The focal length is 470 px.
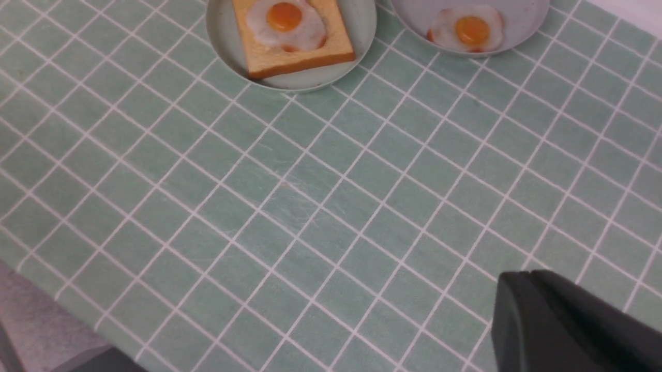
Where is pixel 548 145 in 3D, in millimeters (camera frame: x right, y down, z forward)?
(229, -47, 496)

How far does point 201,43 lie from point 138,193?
0.602ft

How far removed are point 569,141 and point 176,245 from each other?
1.366ft

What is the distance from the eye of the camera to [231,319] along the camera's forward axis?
431 millimetres

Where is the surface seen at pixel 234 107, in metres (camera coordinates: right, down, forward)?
(-0.104, -0.089, 0.501)

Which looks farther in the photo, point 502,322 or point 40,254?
point 40,254

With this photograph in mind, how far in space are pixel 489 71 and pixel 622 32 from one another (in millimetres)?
172

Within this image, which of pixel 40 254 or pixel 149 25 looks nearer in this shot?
pixel 40 254

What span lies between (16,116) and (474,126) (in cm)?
48.2

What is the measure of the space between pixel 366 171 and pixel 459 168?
96 mm

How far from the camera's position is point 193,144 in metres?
0.486

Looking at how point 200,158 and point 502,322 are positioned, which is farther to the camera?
point 200,158

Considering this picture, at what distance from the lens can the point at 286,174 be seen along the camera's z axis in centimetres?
47.8

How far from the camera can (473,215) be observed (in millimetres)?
469

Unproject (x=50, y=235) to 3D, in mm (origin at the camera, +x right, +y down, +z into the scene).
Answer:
(-270, 43, 453)

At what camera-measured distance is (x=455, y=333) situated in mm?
432

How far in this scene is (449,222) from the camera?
46.6 centimetres

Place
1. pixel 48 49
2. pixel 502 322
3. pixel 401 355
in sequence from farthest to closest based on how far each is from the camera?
pixel 48 49 > pixel 401 355 > pixel 502 322

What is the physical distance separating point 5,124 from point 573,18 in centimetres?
63.9

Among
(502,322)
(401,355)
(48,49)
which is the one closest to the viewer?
(502,322)

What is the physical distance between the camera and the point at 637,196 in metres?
0.481

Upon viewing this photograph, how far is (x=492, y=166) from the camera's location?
48.7 cm

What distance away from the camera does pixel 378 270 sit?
0.448 meters
